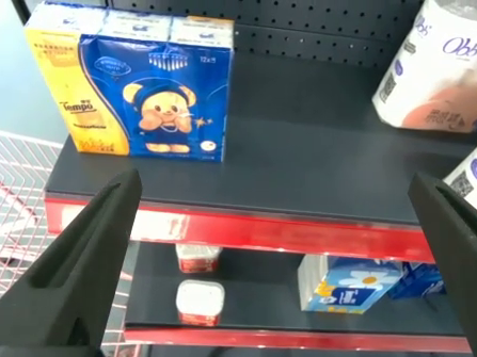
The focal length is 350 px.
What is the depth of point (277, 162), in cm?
41.2
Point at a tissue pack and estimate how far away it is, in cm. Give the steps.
Pixel: (134, 65)
Endpoints: (44, 75), (227, 91)
Span in the image = √((227 - 44)² + (91 - 75)²) = 184 px
True span ≈ 16.0 cm
Distance from the camera = focal length × true span / span in the image = 350 × 16.0 / 184 = 30.4 cm
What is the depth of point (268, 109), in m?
0.462
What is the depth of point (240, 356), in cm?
104.1
